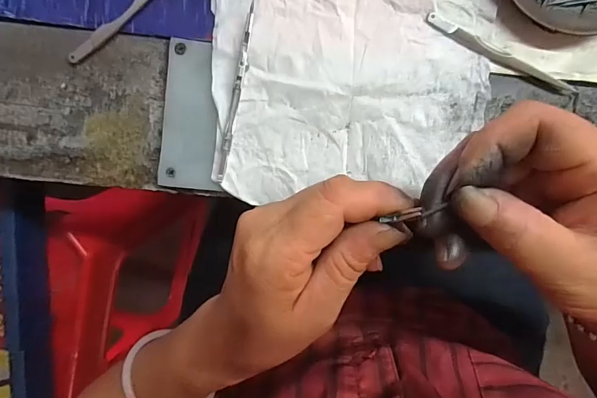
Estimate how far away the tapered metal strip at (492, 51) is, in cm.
25.9
